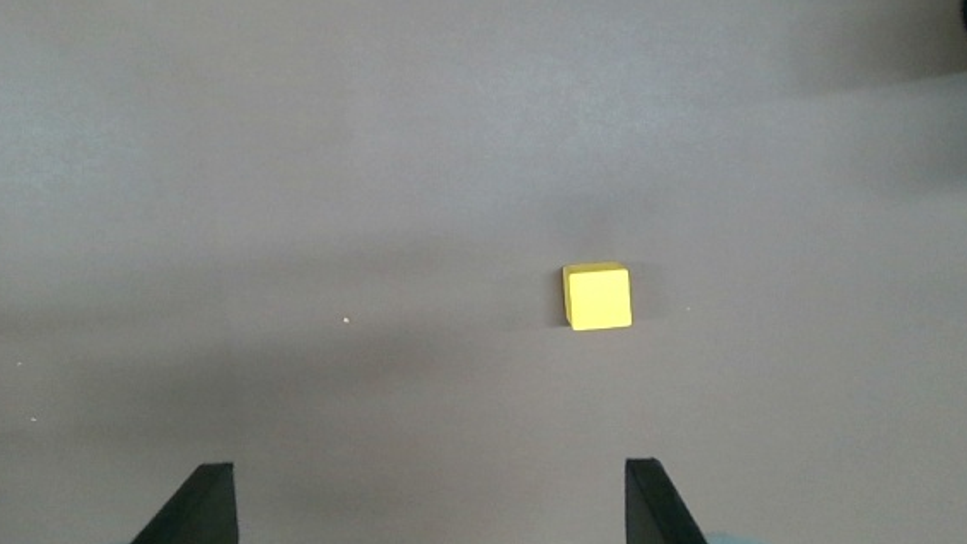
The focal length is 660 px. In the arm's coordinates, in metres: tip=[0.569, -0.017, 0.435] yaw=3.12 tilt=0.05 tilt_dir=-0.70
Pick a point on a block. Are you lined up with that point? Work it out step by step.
Block: pixel (596, 298)
Where the gripper would land: (477, 257)
Offset right in the picture ≈ 0.100 m
Offset up in the picture ≈ -0.030 m
Picture right, in the arm's axes = (cos(yaw), sin(yaw)) = (cos(3.12), sin(3.12)) = (-1.000, 0.022)
Picture up, in the arm's axes = (-sin(yaw), cos(yaw)) = (-0.022, -1.000)
Move = offset right × picture right + offset up × picture up = 0.100 × (-1.000, 0.022) + (-0.030) × (-0.022, -1.000) = (-0.099, 0.032) m
Target = tip + move = (0.569, -0.017) + (-0.099, 0.032) = (0.470, 0.015) m
Length of the move = √((-0.099)² + 0.032²) = 0.104 m
Lined up (within 0.02 m)? 0.104 ≥ 0.02, so no
